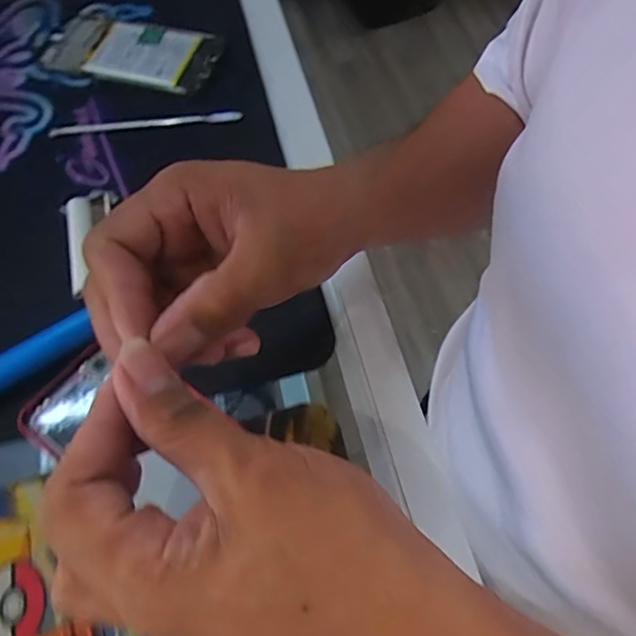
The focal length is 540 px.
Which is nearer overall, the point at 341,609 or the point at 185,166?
the point at 341,609

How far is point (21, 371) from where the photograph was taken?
316 mm

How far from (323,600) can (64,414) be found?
0.219m

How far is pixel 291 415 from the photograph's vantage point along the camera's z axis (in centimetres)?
31.3

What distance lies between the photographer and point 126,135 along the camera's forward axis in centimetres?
41.9

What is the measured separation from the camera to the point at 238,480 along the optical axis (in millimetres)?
167

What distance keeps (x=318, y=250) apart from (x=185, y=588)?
0.445 feet

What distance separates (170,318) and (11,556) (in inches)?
7.11

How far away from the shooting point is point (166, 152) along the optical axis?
0.435m

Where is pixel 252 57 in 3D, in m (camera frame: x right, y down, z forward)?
(-0.056, -0.223, 0.459)

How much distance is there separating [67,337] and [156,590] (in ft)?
0.681

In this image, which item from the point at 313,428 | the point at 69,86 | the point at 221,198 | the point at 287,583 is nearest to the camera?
the point at 287,583

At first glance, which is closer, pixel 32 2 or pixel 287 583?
pixel 287 583

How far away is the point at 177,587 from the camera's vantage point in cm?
15.5

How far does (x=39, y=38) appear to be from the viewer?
46.0cm

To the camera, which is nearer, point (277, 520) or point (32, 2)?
point (277, 520)

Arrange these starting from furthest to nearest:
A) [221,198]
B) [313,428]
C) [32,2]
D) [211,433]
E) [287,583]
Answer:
1. [32,2]
2. [313,428]
3. [221,198]
4. [211,433]
5. [287,583]

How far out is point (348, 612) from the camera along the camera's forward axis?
0.160m

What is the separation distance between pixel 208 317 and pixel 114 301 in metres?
0.034

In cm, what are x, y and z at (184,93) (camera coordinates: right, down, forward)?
(-10.7, -18.0, 43.1)

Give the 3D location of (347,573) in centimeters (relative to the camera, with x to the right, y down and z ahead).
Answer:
(0.9, 7.6, 16.0)

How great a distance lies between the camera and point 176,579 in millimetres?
156

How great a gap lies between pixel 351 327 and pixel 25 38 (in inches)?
15.04
